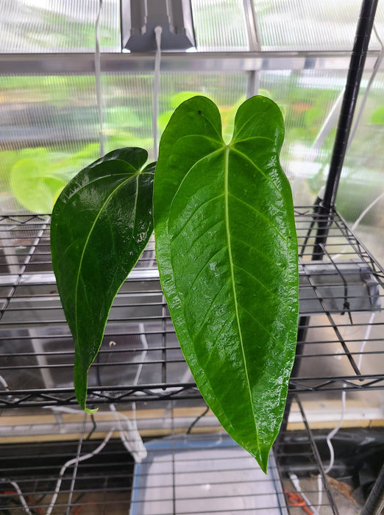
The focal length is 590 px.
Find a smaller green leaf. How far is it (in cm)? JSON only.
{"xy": [99, 244], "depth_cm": 61.1}
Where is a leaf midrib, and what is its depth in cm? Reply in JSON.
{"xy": [233, 282], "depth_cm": 54.2}
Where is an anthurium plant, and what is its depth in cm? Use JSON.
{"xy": [195, 257], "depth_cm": 54.9}
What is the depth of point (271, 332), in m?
0.536
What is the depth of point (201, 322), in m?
0.539
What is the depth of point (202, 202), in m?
0.561
